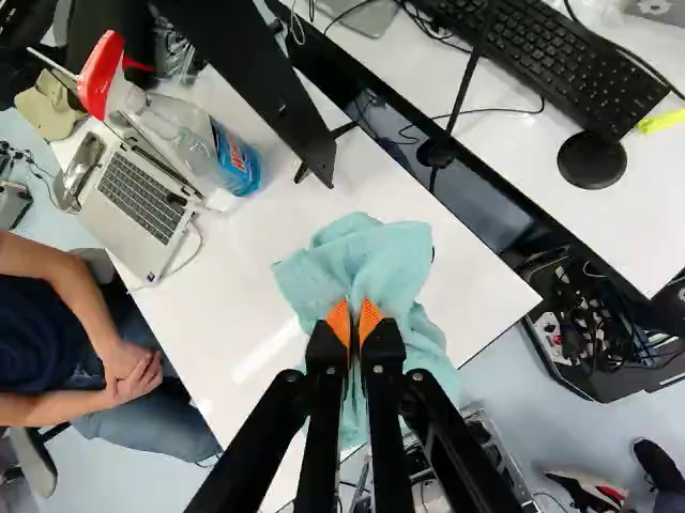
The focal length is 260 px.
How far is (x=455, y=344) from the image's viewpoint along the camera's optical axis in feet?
1.308

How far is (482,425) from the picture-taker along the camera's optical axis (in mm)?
973

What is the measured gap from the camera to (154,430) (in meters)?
0.754

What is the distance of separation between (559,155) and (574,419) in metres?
1.133

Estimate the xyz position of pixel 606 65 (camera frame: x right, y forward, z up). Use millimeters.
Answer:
(366, 351, 290)

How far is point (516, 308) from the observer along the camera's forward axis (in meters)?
0.384

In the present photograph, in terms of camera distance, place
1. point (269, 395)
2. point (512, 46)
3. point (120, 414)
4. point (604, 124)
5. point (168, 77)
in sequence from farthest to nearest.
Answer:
1. point (120, 414)
2. point (168, 77)
3. point (512, 46)
4. point (604, 124)
5. point (269, 395)

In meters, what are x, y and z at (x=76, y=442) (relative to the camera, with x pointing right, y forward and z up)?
(-1.872, 1.650, -1.201)

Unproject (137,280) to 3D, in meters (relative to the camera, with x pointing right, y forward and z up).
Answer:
(-0.484, 0.571, -0.032)

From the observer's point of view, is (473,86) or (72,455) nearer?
(473,86)

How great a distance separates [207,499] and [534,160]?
509mm

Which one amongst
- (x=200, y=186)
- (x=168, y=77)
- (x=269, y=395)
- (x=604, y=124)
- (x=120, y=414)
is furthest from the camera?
(x=120, y=414)

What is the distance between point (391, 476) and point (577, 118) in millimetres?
506

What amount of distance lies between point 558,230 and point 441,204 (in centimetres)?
17.7

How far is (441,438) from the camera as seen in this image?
97 mm

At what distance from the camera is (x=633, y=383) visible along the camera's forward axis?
83.3 centimetres

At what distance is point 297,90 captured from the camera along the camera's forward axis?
28.4cm

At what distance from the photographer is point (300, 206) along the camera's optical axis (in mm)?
490

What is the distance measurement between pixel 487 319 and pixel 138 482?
7.286 ft

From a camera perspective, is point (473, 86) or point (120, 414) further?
point (120, 414)

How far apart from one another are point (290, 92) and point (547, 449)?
1.449 m

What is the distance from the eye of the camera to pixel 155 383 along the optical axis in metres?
0.710
